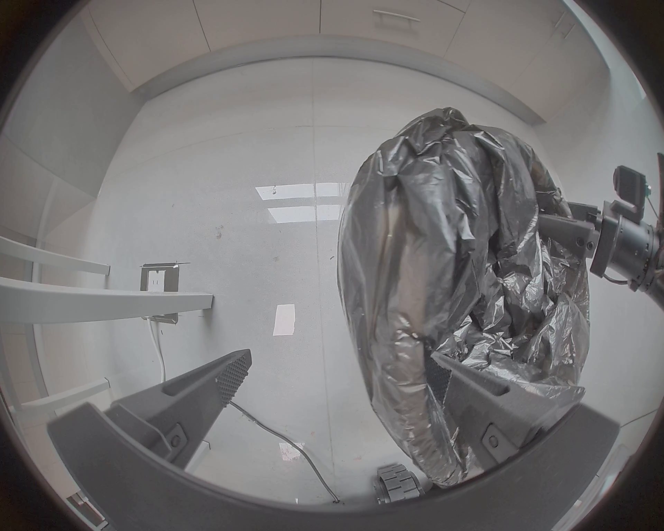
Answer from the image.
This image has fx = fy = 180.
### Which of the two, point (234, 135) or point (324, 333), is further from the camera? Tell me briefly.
The farther one is point (234, 135).

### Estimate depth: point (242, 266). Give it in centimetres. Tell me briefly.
The camera is 29.6 centimeters from point (242, 266).

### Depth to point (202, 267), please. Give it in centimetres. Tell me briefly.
Roughly 29.1 centimeters from the viewpoint.

